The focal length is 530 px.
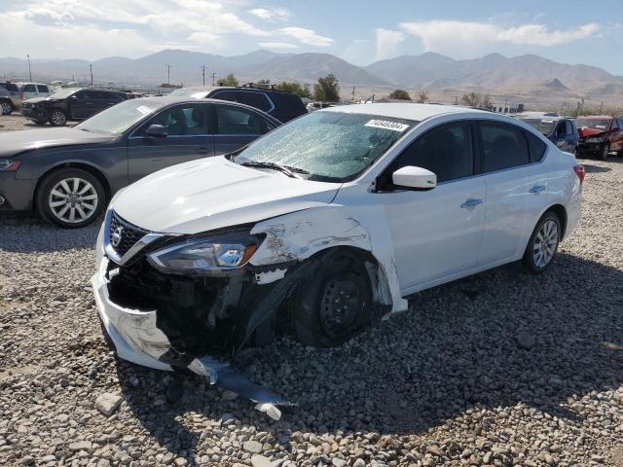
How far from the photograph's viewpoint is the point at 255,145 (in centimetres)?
471

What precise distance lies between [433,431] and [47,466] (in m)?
1.98

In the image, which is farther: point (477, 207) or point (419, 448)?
point (477, 207)

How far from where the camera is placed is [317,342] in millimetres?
3518

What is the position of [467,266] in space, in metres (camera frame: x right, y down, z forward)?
(1.31, 0.27, 4.49)

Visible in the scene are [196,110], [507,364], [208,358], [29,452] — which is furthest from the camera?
[196,110]

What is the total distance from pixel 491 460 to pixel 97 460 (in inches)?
77.6

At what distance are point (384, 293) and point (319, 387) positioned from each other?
80cm

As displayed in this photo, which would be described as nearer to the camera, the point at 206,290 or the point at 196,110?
the point at 206,290

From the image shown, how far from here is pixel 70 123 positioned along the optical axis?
83.4 feet

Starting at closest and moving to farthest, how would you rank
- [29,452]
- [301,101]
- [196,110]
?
[29,452] < [196,110] < [301,101]

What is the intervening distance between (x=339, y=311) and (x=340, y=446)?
979mm

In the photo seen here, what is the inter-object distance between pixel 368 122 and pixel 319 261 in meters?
1.48

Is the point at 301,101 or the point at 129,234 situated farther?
the point at 301,101

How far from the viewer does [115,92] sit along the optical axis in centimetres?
2459

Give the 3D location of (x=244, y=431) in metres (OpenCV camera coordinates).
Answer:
(-0.35, 1.05, 2.83)

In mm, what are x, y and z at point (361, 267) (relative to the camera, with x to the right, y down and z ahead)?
(339, 227, 3609)

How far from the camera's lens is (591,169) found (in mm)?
16188

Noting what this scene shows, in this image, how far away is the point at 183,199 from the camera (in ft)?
11.2

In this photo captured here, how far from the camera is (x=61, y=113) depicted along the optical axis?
22.8 m

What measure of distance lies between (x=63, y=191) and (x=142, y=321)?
4.12 metres

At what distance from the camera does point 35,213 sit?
22.7ft

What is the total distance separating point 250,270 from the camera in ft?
9.95
